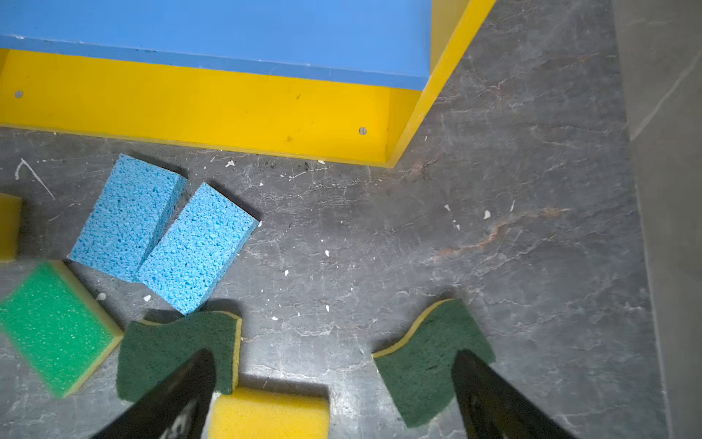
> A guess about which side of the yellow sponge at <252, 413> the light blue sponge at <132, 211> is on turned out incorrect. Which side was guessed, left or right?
Right
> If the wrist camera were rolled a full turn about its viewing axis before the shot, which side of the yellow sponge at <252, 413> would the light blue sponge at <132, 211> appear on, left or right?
Left
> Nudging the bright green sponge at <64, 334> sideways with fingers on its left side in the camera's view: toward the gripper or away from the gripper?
Toward the gripper
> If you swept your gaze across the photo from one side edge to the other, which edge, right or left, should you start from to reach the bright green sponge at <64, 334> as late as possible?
Right
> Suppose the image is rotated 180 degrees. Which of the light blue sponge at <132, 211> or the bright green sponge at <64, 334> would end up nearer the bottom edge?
The light blue sponge
